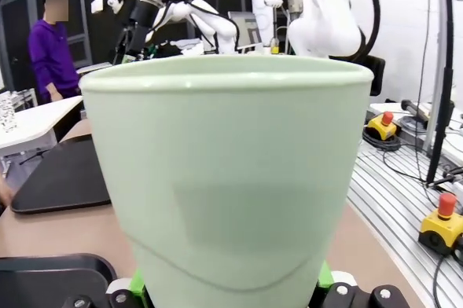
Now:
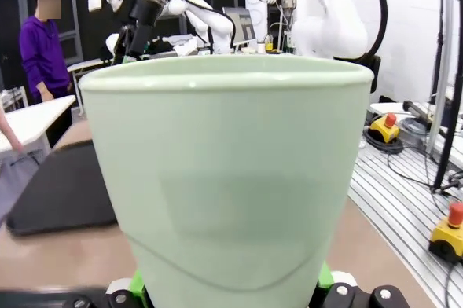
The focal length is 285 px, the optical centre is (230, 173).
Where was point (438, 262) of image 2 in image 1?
[427, 253]
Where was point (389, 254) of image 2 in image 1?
[368, 236]
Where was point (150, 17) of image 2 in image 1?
[149, 19]
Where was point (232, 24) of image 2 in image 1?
[235, 28]
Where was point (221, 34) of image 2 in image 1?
[225, 37]
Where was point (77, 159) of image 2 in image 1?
[80, 150]
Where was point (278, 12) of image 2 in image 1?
[285, 16]
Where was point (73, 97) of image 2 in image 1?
[80, 98]
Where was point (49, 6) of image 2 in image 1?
[56, 9]
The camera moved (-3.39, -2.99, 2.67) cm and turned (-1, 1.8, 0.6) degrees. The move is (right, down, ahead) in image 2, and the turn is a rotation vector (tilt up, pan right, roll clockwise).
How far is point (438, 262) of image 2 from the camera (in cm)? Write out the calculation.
Same point in image 1: (427, 253)
Lens distortion: too large to triangulate
Depth by eye ≈ 43.7 cm
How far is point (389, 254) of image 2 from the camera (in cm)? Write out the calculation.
Same point in image 1: (368, 236)
Lens distortion: too large to triangulate
Depth by eye ≈ 31.3 cm
